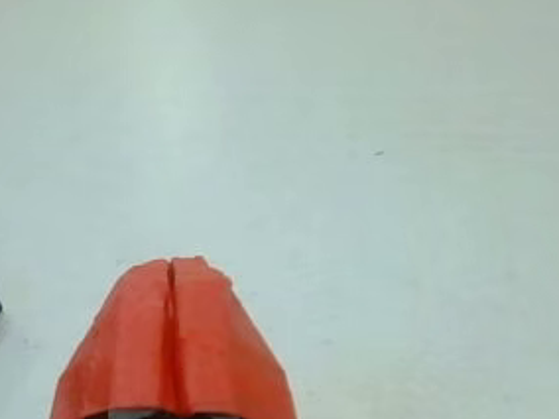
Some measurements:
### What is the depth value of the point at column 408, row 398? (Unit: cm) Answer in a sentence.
The z-distance from the camera to the point at column 408, row 398 is 15 centimeters.

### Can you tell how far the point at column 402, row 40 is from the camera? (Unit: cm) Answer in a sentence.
The point at column 402, row 40 has a depth from the camera of 36 centimeters.

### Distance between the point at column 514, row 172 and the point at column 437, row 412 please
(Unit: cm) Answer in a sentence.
The estimated distance from the point at column 437, row 412 to the point at column 514, row 172 is 12 centimeters.

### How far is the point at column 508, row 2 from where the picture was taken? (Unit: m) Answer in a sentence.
Measured from the camera, the point at column 508, row 2 is 0.39 meters away.

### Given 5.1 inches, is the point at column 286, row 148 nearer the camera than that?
No.

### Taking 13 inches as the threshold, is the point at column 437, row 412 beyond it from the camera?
No.

